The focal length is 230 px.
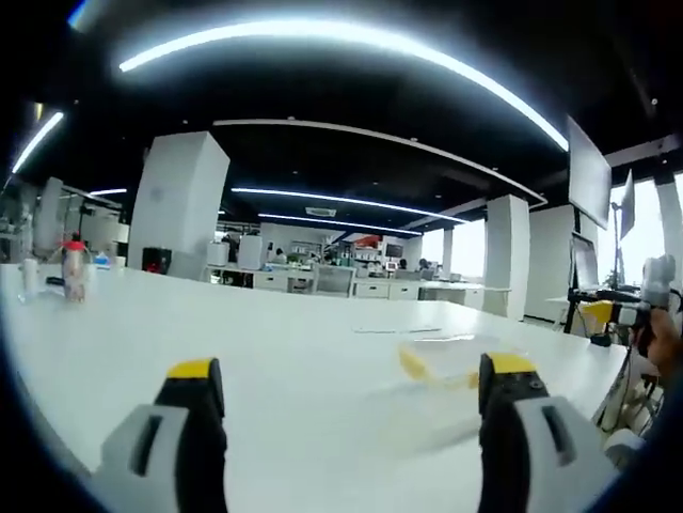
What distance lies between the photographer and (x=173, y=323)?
0.426m

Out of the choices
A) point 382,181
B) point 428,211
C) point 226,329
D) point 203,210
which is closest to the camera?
point 226,329

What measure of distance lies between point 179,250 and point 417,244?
5.345 m

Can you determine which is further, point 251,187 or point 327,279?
point 251,187

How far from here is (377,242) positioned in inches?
231.61

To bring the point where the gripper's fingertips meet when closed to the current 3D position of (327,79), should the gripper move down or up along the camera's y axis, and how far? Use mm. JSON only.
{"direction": "up", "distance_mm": 1964}

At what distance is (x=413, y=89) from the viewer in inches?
76.04

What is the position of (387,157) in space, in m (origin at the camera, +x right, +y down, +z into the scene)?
(0.686, -1.622, 3.460)

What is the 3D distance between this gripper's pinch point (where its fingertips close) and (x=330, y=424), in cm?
17.3

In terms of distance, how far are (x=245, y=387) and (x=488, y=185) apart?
490.4 centimetres

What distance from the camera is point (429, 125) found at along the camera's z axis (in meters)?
2.522

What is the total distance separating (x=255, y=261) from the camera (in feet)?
8.271

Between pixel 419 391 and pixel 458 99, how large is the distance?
285.5 cm

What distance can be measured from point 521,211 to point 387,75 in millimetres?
3954

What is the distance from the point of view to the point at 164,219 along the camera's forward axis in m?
2.204

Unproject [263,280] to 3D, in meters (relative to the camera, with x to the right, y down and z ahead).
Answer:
(-0.972, 0.292, 2.488)

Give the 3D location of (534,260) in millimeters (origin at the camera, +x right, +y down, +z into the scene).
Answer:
(4220, 109, 3772)

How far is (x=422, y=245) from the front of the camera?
5.816 metres

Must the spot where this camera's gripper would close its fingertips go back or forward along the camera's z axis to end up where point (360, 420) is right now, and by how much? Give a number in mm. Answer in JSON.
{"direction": "forward", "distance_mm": 99}

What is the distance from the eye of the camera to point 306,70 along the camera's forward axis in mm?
1744

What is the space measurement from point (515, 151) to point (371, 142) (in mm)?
2345

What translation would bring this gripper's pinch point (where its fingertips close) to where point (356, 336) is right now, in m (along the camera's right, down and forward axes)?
(0.031, 0.169, 0.464)

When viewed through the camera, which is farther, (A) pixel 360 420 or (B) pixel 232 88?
(B) pixel 232 88

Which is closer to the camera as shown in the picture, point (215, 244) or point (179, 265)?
point (179, 265)

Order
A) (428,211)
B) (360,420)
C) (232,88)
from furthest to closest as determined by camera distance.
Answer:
(428,211) > (232,88) > (360,420)

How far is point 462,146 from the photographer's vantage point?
282.3 cm

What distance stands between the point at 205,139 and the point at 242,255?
5.796ft
